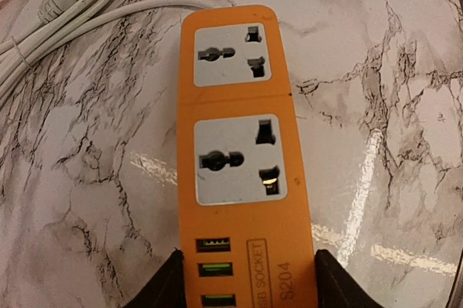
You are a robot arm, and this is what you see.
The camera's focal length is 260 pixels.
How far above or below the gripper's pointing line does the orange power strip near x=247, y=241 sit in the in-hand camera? Shift 1.4 cm up to line up.
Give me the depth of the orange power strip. 8.7 cm, roughly.
